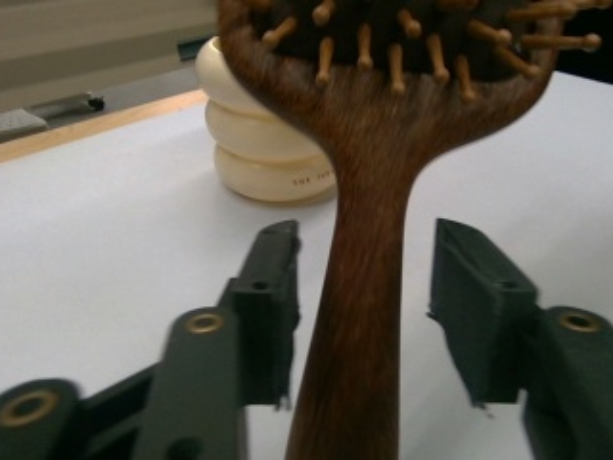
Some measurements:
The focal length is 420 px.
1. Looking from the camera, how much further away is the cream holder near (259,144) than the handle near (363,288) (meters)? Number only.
0.182
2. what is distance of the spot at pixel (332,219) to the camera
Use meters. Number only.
0.281
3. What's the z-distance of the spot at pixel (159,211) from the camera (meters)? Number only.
0.295
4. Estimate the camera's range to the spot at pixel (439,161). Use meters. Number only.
0.334
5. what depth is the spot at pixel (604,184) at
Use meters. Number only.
0.300
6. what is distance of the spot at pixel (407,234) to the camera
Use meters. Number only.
0.265
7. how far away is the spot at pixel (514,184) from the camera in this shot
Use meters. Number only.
0.305
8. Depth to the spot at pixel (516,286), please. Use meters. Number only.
0.074
